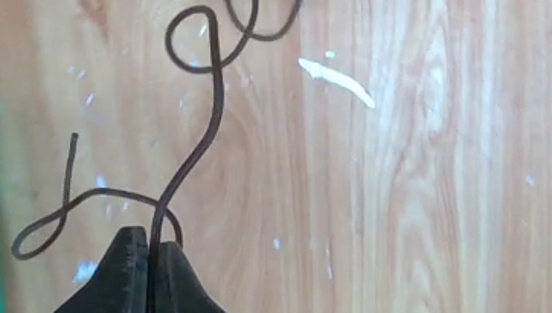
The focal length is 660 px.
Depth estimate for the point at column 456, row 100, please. 27.1 cm
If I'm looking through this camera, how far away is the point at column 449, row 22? 26.2 cm
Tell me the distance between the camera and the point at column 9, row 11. 25.3 cm
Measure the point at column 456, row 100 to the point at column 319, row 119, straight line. 5.2 cm
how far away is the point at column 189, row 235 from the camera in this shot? 28.4 cm
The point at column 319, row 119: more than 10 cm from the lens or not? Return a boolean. true
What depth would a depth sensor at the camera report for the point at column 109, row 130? 26.9 cm
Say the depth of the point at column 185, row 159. 27.4 cm
